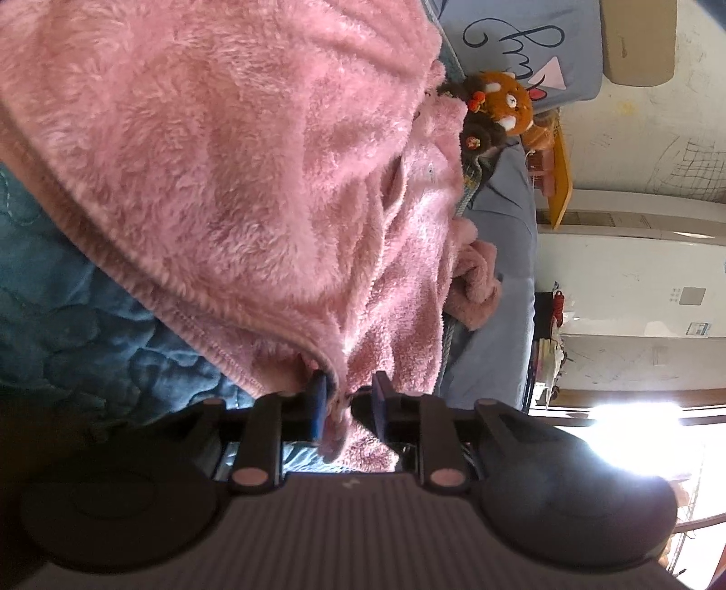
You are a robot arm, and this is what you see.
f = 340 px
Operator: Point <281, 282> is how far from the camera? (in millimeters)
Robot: 145 mm
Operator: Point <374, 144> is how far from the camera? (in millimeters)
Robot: 246 mm
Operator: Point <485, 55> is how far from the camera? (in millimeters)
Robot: 581 mm
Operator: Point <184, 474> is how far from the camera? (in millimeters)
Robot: 56 mm
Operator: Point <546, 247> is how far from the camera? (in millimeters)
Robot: 937 mm
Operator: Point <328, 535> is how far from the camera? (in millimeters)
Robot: 45 mm
